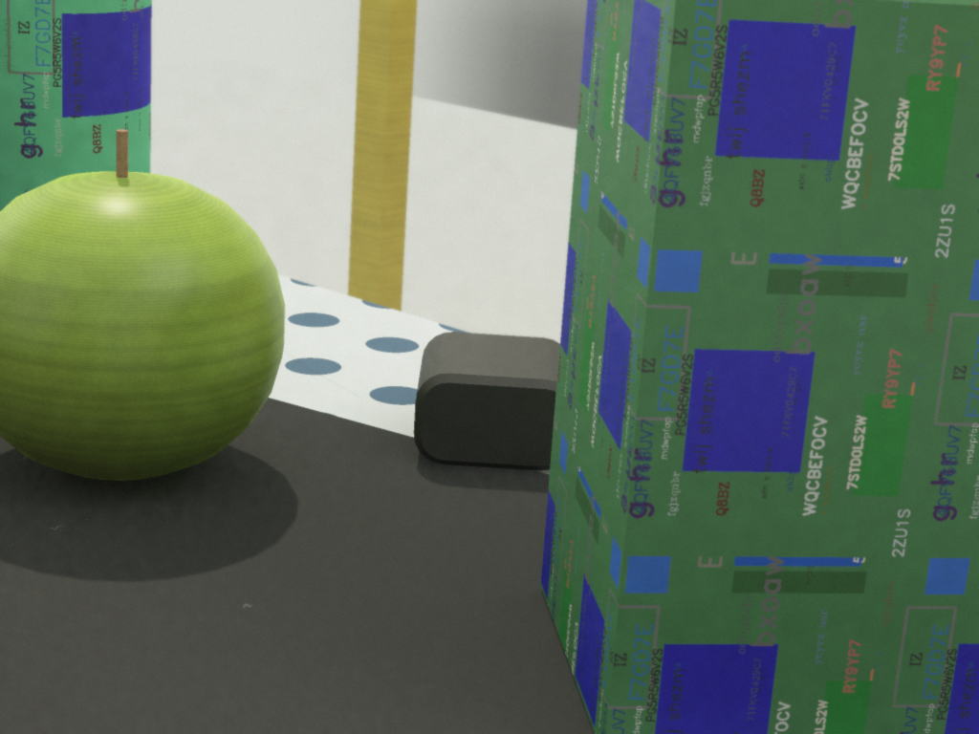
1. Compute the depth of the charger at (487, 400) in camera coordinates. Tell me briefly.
About 418 mm from the camera.
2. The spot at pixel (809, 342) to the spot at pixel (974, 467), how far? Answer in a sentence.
It's about 37 mm.
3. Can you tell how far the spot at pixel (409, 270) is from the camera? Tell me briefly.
3926 mm.
